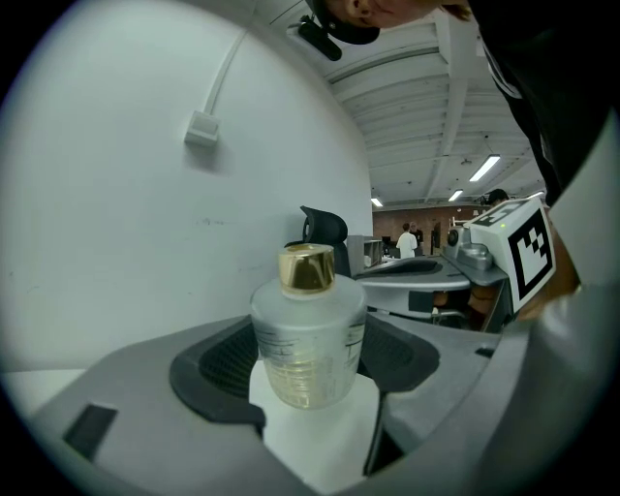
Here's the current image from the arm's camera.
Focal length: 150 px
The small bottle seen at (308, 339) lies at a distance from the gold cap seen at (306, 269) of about 3 cm.
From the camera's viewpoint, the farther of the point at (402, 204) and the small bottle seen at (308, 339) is the point at (402, 204).
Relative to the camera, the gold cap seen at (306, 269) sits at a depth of 6 cm.
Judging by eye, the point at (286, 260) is 7 cm from the camera.
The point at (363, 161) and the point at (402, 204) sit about 368 cm from each other.
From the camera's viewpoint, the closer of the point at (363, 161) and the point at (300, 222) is the point at (300, 222).
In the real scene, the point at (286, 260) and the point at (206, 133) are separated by 42 cm, point to point.
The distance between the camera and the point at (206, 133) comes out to 26 cm.
